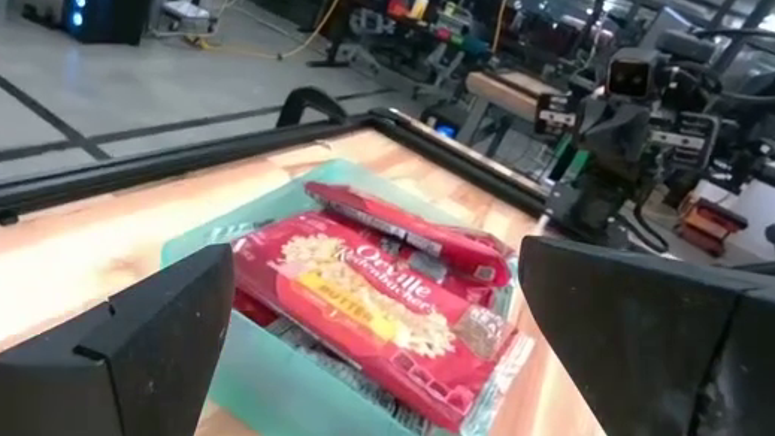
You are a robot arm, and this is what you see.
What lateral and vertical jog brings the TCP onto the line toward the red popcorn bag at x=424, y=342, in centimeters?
Right 3.8 cm and down 11.1 cm.
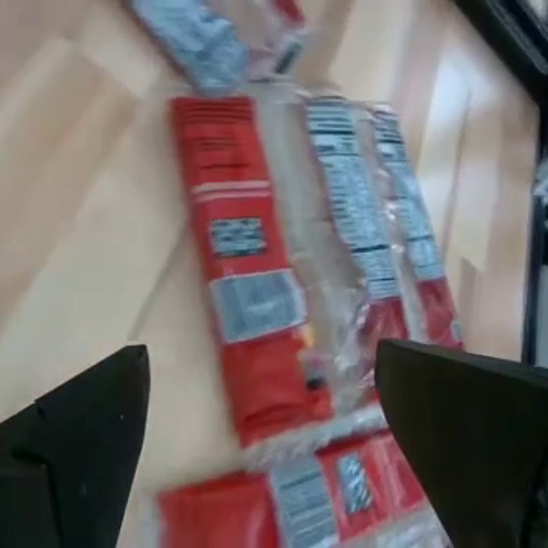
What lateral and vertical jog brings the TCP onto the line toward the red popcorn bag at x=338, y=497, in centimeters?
Right 4.3 cm and down 10.6 cm.
